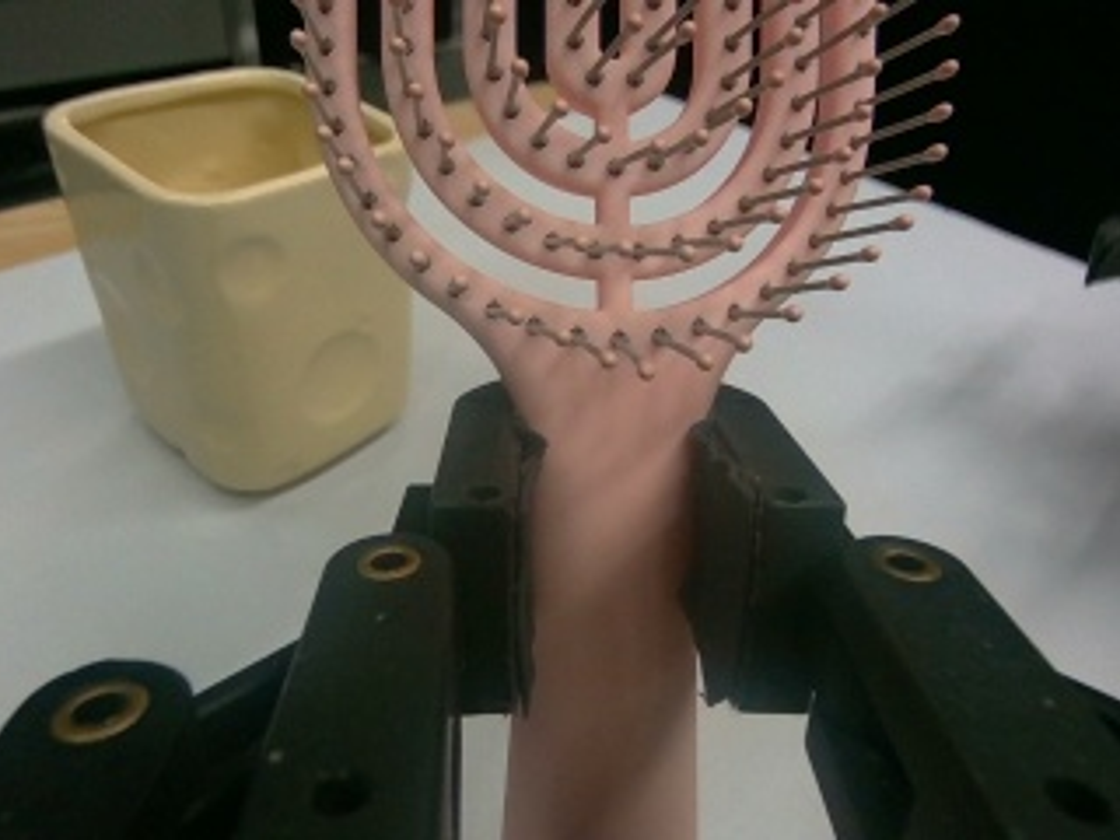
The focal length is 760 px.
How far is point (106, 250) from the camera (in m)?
0.21
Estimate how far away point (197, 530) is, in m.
0.24
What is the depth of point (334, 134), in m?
0.08
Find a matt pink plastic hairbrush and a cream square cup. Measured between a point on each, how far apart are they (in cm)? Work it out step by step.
Matt pink plastic hairbrush: at (610, 369), depth ≈ 8.7 cm
Cream square cup: at (250, 299), depth ≈ 20.2 cm
Gap in the image plane ≈ 8.8 cm
Depth gap = 20.2 - 8.7 = 11.5 cm
Distance = √(gap in the image plane² + depth gap²) = √(8.8² + 11.5²) = 14.5 cm
